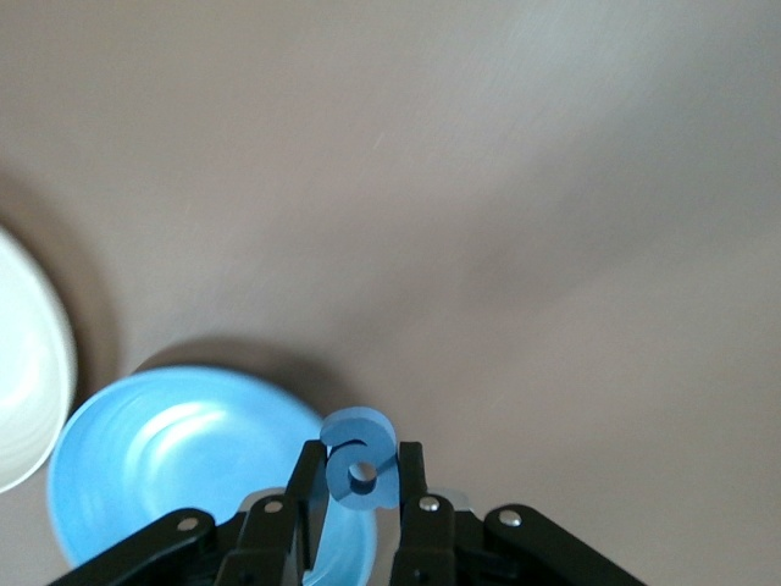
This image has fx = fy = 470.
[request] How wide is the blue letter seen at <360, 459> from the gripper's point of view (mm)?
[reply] 22
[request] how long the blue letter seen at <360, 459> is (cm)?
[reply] 3.2
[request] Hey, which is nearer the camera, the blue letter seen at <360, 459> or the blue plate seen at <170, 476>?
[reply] blue letter
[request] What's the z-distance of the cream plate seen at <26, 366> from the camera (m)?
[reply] 0.290
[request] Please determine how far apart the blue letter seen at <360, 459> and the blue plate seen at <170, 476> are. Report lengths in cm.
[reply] 21.0
